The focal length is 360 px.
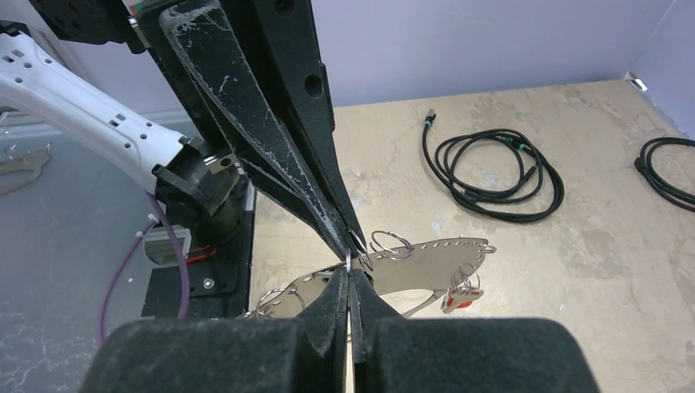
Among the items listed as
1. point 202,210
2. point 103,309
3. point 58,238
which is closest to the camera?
point 202,210

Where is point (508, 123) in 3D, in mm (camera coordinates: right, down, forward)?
(272, -138, 624)

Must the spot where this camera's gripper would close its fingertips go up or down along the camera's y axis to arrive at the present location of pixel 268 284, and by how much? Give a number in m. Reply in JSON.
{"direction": "down", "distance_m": 0.081}

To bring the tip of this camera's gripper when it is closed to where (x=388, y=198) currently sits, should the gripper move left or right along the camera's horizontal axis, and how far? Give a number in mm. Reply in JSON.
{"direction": "right", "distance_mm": 53}

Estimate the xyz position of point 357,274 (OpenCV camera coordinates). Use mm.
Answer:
(1, 26, 127)

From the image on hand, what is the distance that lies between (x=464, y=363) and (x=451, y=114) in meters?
0.66

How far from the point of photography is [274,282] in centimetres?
46.1

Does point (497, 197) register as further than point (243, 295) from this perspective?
Yes

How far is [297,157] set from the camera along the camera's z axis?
0.502 ft

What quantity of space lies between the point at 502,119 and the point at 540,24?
0.18m

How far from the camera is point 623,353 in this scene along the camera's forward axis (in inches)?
15.26

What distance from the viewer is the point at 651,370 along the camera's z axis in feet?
1.24

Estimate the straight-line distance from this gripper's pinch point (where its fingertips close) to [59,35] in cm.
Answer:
26.5

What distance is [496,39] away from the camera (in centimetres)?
63.3

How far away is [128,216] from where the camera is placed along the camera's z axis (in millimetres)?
529

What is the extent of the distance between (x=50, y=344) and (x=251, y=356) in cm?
54.3

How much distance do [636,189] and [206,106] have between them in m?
0.61

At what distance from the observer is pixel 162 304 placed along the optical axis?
439 millimetres

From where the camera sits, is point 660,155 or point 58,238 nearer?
point 58,238

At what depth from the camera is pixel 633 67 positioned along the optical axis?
0.71m

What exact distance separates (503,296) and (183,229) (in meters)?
0.43

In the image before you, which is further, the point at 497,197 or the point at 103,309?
the point at 497,197

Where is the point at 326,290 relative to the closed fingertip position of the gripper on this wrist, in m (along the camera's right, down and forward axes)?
(-0.007, 0.001, -0.038)

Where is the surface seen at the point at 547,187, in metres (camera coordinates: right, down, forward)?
(0.292, -0.022, 0.533)

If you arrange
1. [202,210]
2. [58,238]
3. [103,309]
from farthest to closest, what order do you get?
[58,238], [103,309], [202,210]

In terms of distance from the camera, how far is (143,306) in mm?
439

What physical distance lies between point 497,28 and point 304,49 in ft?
1.96
